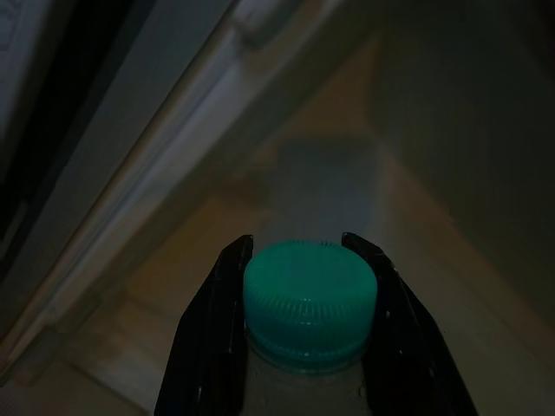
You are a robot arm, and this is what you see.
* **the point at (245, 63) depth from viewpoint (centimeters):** 10
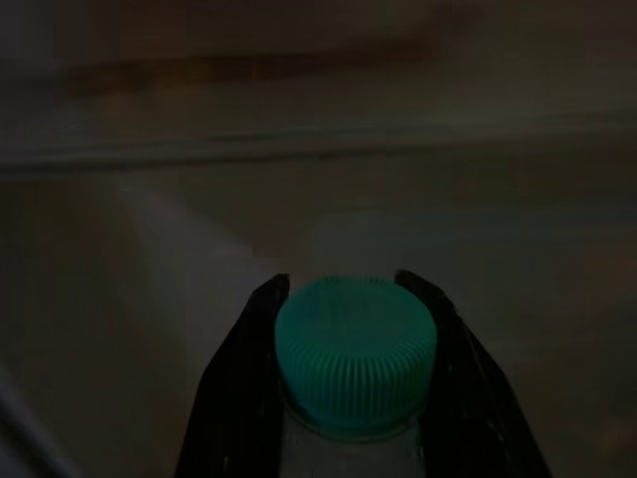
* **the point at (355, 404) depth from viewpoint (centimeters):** 7
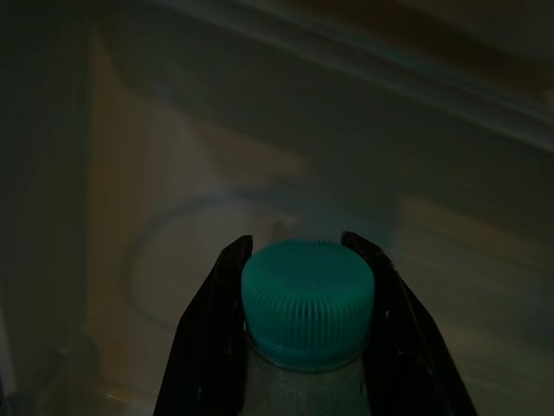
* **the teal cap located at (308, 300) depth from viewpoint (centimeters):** 7
